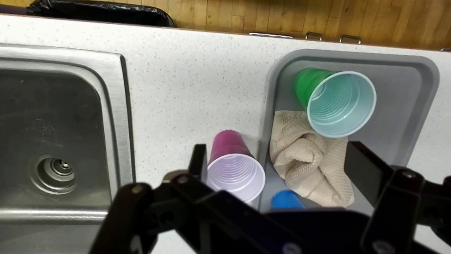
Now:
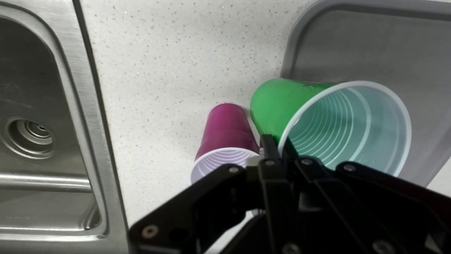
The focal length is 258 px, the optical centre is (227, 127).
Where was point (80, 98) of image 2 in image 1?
[115, 130]
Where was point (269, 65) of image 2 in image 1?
[258, 100]
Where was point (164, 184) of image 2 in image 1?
hidden
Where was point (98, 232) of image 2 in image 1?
out of view
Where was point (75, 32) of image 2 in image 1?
[120, 81]
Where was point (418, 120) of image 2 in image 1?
[371, 136]
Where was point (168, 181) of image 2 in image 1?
hidden
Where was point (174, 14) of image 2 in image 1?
[190, 67]
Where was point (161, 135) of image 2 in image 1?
[176, 159]
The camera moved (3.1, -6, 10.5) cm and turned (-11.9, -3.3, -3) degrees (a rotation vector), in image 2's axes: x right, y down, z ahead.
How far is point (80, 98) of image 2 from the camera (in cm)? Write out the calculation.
Same point in image 1: (115, 130)
Lens distortion: small
Corrected for the turn = (115, 130) rotated by (11.9, 3.3, 3) degrees = (132, 71)
Shift in x = 132 − 80 = 52 px
Pixels from centre = 132 − 227 = -95 px
Depth = (focal length × move right − pixels from centre × move ahead) ÷ shift = (258 × 3.1 − (-95) × 10.5) ÷ 52 = (799.8 − (-997.5)) ÷ 52 = 1797.3 ÷ 52 = 34.6 cm
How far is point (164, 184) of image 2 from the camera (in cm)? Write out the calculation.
Same point in image 1: hidden, so can't triangulate
Depth ≈ 45.7 cm
